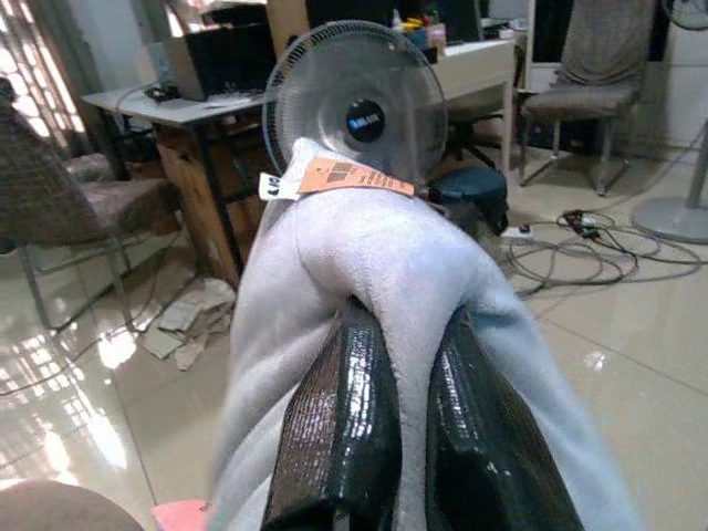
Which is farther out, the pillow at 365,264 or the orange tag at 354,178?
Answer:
the orange tag
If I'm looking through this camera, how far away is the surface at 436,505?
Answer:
0.061 meters
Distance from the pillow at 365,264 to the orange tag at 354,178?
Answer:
0.074 meters
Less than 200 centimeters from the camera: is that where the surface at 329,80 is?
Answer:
yes
